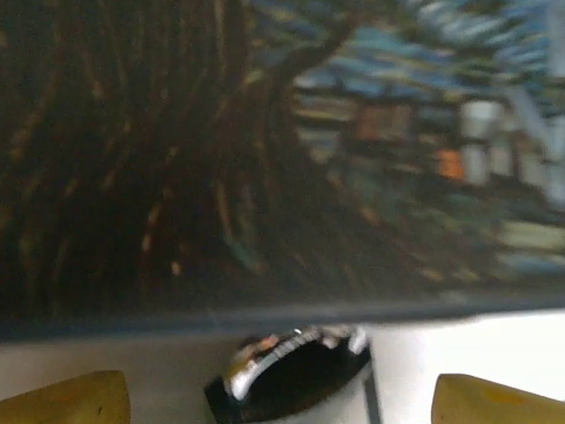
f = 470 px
What's nearer the camera in this picture, point (544,415) or point (189,88)?

point (189,88)

Answer this for the image: point (181,302) closer to the camera than the padlock at pixel (287,394)?

Yes.

How far from the camera would you say point (32,378) is, in cm? No need to be exact. Number only.

9

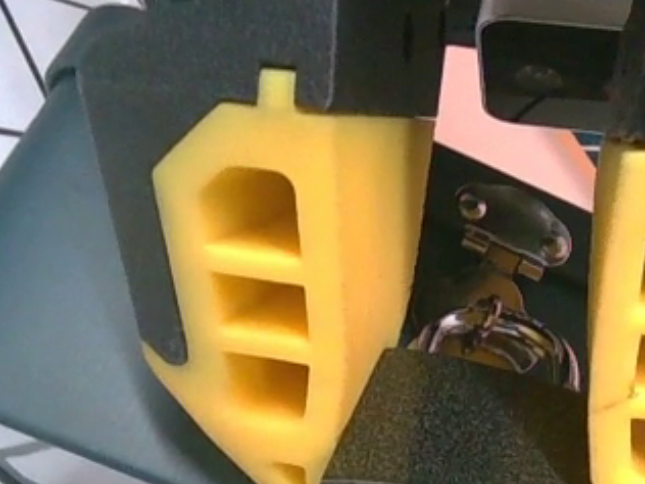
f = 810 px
What's nearer the camera in this picture, the padlock at pixel (454,456) or the painted box at pixel (9,333)?

padlock

Answer this for the image: point (233,221) closer to the camera than point (17,397)?

Yes.

How far from the camera would you say point (266,15) is, in cm? No need to be exact. Number only.

8

